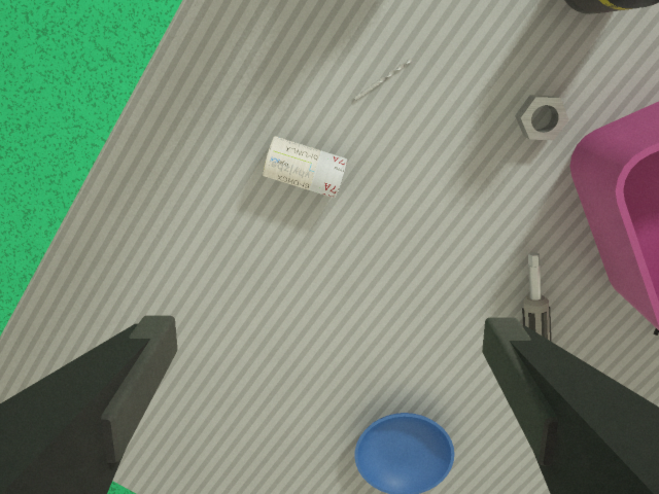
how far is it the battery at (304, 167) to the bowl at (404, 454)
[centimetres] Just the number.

30.6

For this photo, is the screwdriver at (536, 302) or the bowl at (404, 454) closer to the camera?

screwdriver

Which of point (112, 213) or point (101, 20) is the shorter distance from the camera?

point (112, 213)

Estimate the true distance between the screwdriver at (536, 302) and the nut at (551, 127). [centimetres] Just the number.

14.7

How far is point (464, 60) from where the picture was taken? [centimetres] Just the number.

44.7

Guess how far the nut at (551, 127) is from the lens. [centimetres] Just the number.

45.0

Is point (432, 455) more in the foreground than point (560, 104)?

nope

